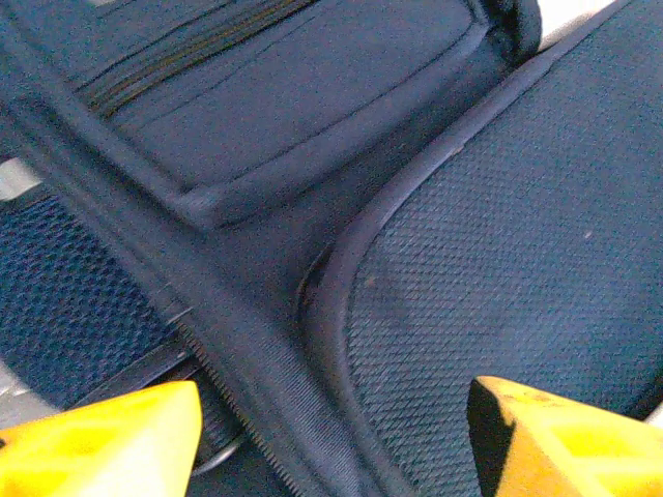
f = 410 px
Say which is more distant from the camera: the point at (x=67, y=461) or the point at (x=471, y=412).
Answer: the point at (x=471, y=412)
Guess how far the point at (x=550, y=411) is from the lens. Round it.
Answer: Its depth is about 7 centimeters.
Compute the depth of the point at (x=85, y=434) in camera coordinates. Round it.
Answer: Close to 7 centimeters.
